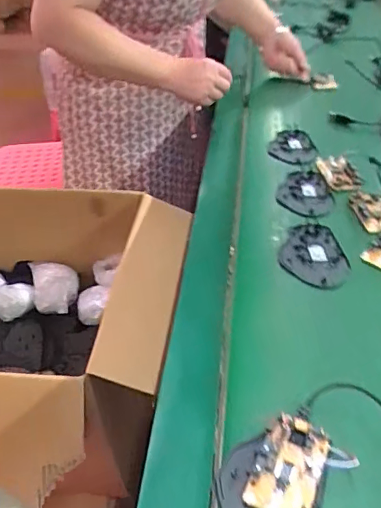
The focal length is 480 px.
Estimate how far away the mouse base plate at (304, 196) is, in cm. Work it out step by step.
Opposite edges: (275, 197), (333, 197)
Real size ≈ 8.2 cm
Size in pixels = 333 − 275 = 58 px
Depth = focal length × real size / size in pixels = 480 × 8.2 / 58 = 67.9 cm
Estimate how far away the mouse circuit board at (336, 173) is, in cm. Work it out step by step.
Opposite edges: (316, 158), (361, 186)
Real size ≈ 7.6 cm
Size in pixels = √((361 − 316)² + (186 − 158)²) = 53 px
Depth = focal length × real size / size in pixels = 480 × 7.6 / 53 = 68.8 cm
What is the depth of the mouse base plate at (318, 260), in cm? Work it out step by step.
Opposite edges: (277, 261), (348, 261)
Real size ≈ 8.4 cm
Size in pixels = 348 − 277 = 71 px
Depth = focal length × real size / size in pixels = 480 × 8.4 / 71 = 56.8 cm
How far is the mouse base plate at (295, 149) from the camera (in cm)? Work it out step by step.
Opposite edges: (267, 149), (316, 149)
Real size ≈ 8.2 cm
Size in pixels = 316 − 267 = 49 px
Depth = focal length × real size / size in pixels = 480 × 8.2 / 49 = 80.3 cm
